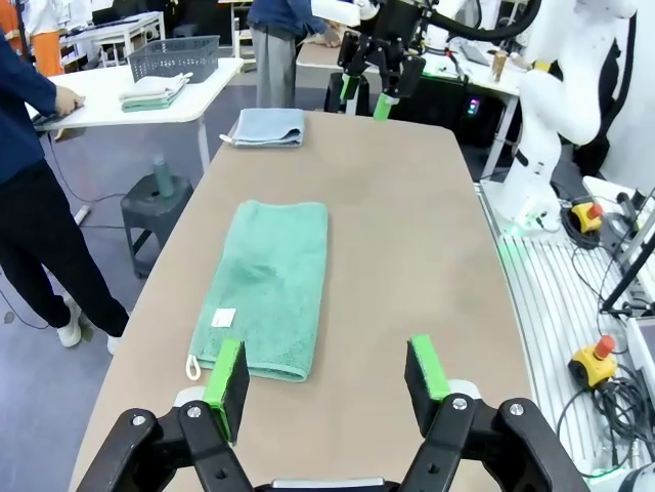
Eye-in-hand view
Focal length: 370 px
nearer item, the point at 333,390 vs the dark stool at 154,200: the point at 333,390
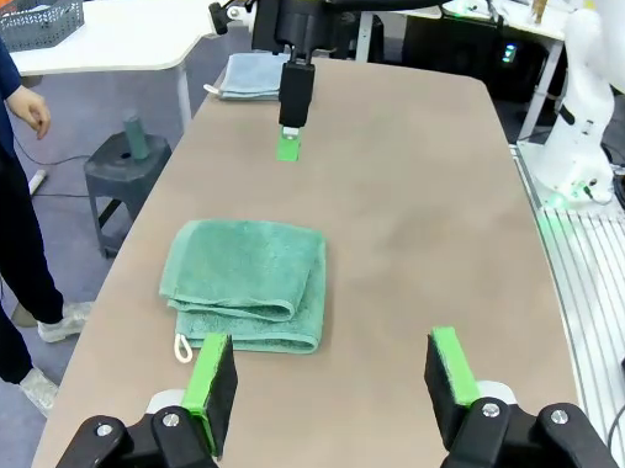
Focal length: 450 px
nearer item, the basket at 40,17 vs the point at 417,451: the point at 417,451
